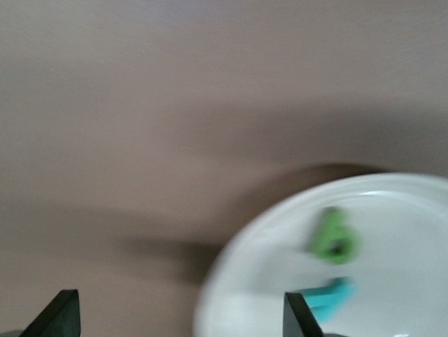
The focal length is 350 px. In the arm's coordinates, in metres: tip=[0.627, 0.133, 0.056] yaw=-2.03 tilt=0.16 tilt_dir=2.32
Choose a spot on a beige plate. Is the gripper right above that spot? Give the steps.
Beige plate: at (421, 335)
Going straight down, the gripper lands at: (194, 244)
Error right in the image ≈ 0.147 m
Error up in the image ≈ -0.063 m
Image right, in the arm's axes = (cos(yaw), sin(yaw)) = (cos(-2.03), sin(-2.03)) = (-0.443, -0.896)
Image up, in the arm's axes = (-sin(yaw), cos(yaw)) = (0.896, -0.443)
Move = error right * image right + error up * image up = 0.147 * (-0.443, -0.896) + (-0.063) * (0.896, -0.443) = (-0.122, -0.104) m
Target = tip + move = (0.627, 0.133) + (-0.122, -0.104) = (0.505, 0.029) m
Length of the move = sqrt((-0.122)^2 + (-0.104)^2) = 0.160 m
Lined up (within 0.02 m)? 0.160 >= 0.02, so no
